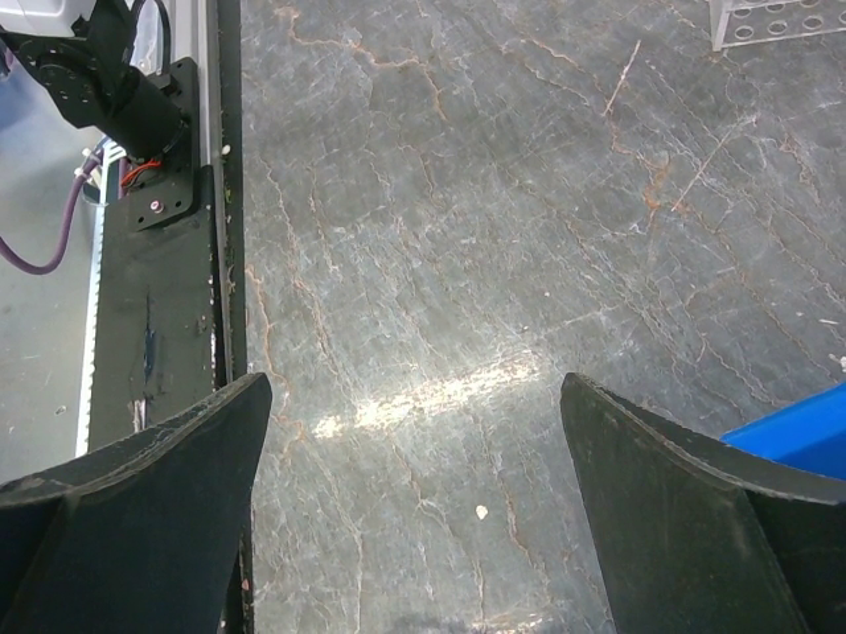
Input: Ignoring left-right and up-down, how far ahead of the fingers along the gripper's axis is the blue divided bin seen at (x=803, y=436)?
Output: It's 6 millimetres.
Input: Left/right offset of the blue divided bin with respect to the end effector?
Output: It's 141 millimetres to the right.
